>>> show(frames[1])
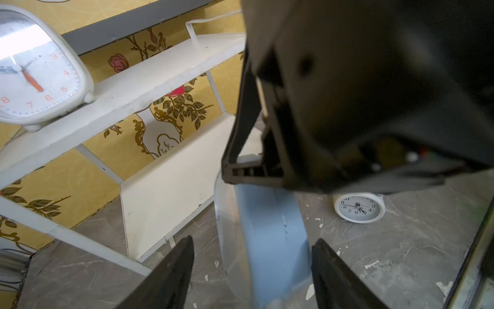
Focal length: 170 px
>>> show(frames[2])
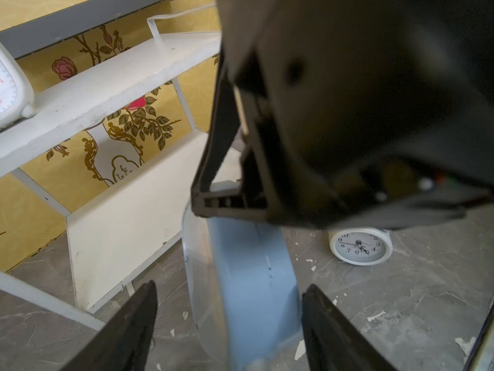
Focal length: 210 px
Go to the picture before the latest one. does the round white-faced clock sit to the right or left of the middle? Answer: Right.
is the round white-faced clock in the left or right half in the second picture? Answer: Right.
